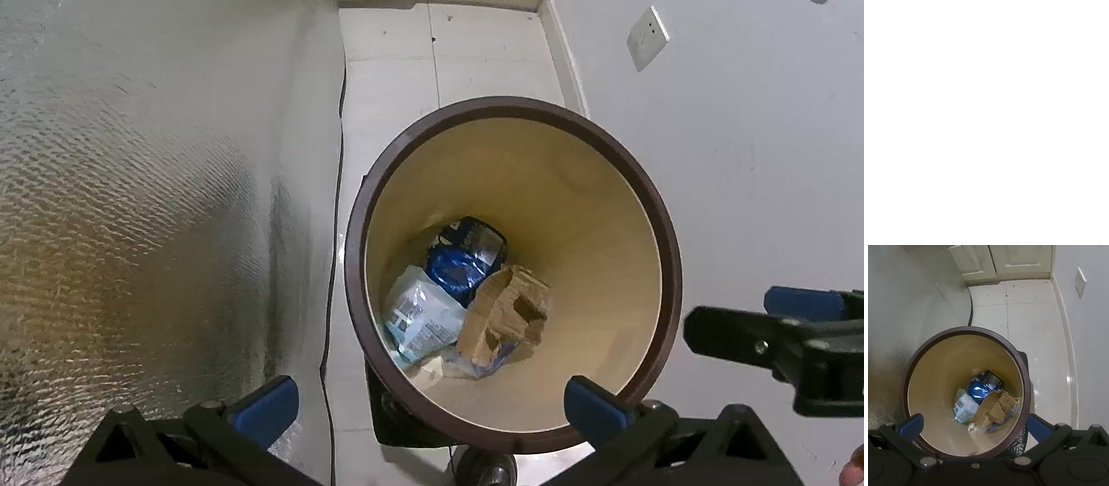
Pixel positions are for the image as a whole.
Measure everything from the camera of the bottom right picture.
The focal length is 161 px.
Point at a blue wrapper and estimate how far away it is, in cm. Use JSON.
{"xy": [984, 385], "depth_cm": 46.6}
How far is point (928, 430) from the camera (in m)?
0.315
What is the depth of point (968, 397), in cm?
46.5
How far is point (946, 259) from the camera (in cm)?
59.2
